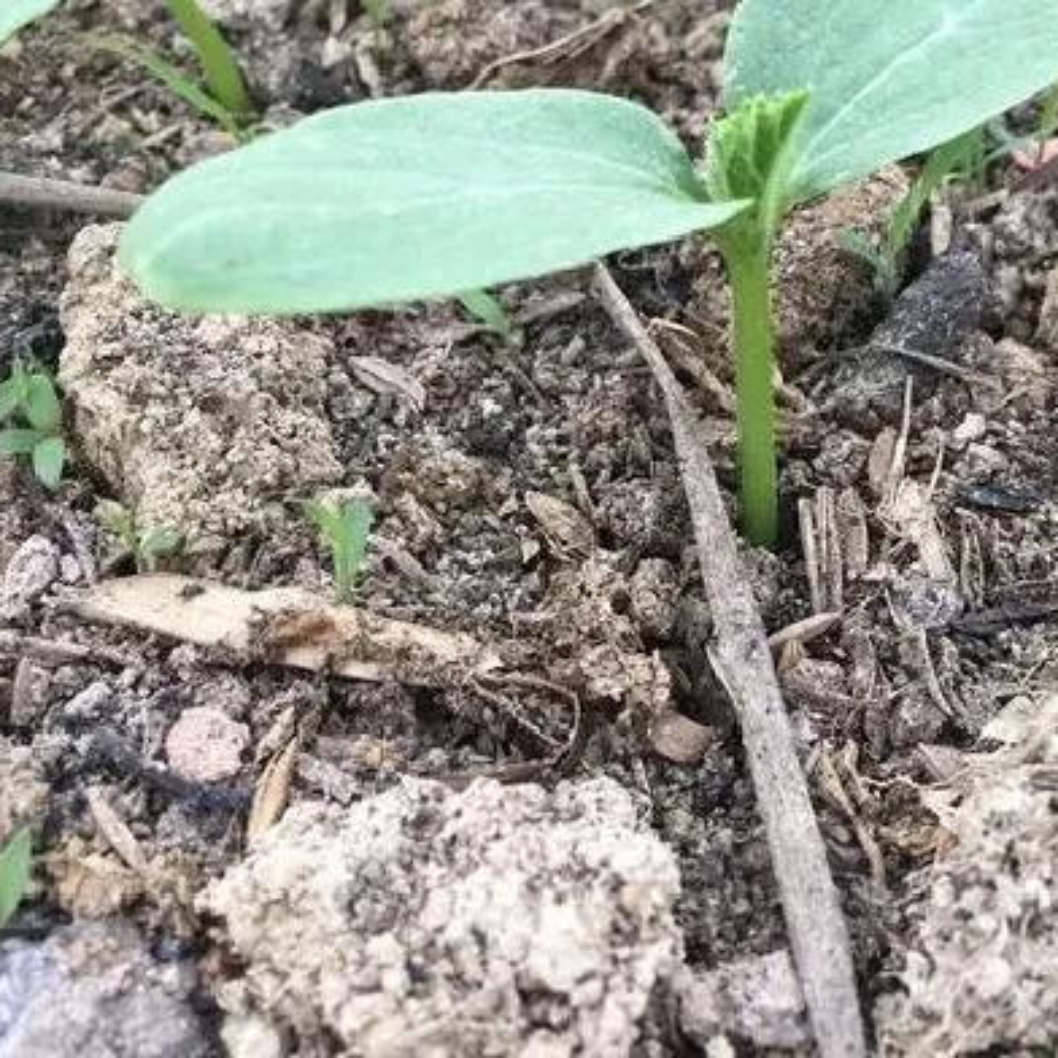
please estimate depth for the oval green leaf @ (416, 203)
18.5cm.
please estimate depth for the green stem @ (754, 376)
21.0cm.
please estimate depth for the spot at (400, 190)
18.6cm.
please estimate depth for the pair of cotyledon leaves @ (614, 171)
19.7cm.
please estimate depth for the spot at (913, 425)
23.1cm.
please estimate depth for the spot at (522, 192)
18.9cm.
